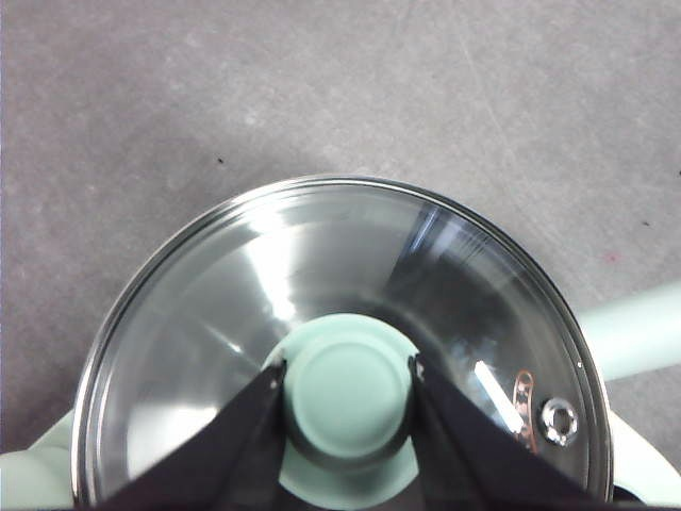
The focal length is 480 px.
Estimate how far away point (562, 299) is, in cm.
15.8
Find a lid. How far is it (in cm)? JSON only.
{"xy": [367, 272], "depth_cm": 16.7}
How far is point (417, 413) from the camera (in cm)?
10.4
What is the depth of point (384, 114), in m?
0.35
